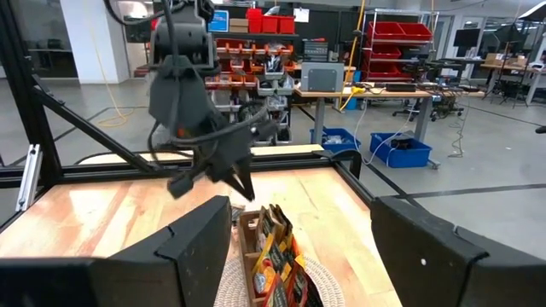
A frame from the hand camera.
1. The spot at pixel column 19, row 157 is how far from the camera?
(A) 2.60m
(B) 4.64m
(A)
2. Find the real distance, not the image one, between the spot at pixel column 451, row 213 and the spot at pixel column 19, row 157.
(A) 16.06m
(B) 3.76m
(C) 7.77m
(B)
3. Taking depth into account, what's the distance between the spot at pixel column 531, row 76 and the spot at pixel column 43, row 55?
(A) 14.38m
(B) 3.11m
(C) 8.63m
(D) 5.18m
(C)
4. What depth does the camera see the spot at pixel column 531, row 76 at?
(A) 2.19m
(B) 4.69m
(B)
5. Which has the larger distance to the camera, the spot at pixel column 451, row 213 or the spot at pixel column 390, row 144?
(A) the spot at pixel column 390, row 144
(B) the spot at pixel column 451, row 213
(A)
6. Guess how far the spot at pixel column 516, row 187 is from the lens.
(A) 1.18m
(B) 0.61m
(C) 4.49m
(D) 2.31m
(D)
